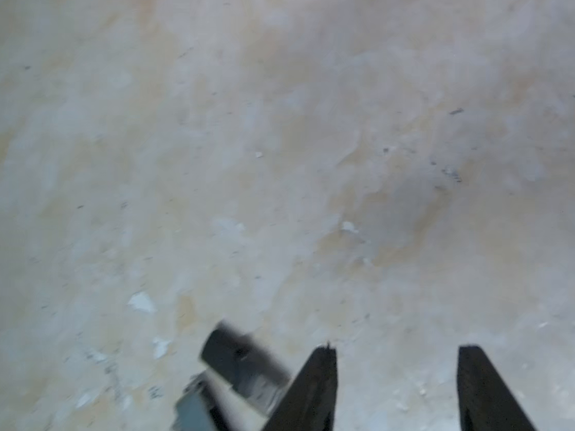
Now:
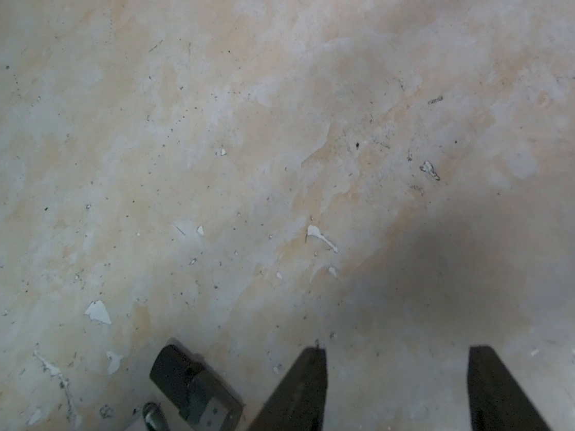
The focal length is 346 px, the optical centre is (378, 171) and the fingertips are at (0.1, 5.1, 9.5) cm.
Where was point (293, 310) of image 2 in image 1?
[332, 296]
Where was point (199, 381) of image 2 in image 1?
[246, 360]
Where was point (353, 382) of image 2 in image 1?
[387, 356]
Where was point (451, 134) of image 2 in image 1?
[470, 142]
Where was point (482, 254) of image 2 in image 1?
[498, 244]
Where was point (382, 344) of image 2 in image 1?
[412, 322]
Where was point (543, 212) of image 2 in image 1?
[549, 210]
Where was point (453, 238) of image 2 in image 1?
[473, 231]
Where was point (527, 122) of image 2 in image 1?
[535, 132]
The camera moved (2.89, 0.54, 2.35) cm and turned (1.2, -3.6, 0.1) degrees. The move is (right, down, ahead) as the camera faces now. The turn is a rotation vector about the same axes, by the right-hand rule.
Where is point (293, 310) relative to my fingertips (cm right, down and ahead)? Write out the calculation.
In image 1: (332, 296)
Lens distortion: small
Without the rotation = (332, 296) rotated by (-1.2, 3.6, -0.1) degrees = (354, 303)
Disparity in x = 354 - 293 = 61 px
Pixels from centre = 354 - 378 = -24 px
Depth = (focal length · move right - pixels from centre · move ahead) / disparity = (346 · 2.89 - (-24) · 2.35) / 61 = (999.94 - (-56.4)) / 61 = 1056.34 / 61 = 17.3 cm
Right of the camera ≈ -4.3 cm
Down from the camera ≈ 6.5 cm
From the fingertips = (right, down, depth) - fingertips = (-4.3, 6.5, 17.3) - (0.1, 5.1, 9.5) = (-4.4, 1.4, 7.8) cm
Between the fingers? no
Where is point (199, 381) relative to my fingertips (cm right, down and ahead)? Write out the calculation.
In image 1: (246, 360)
Lens distortion: small
Without the rotation = (246, 360) rotated by (-1.2, 3.6, -0.1) degrees = (269, 365)
Disparity in x = 269 - 199 = 70 px
Pixels from centre = 269 - 378 = -109 px
Depth = (focal length · move right - pixels from centre · move ahead) / disparity = (346 · 2.89 - (-109) · 2.35) / 70 = (999.94 - (-256.15)) / 70 = 1256.09 / 70 = 17.9 cm
Right of the camera ≈ -9.3 cm
Down from the camera ≈ 10.1 cm
From the fingertips = (right, down, depth) - fingertips = (-9.3, 10.1, 17.9) - (0.1, 5.1, 9.5) = (-9.4, 5.0, 8.4) cm
Between the fingers? no
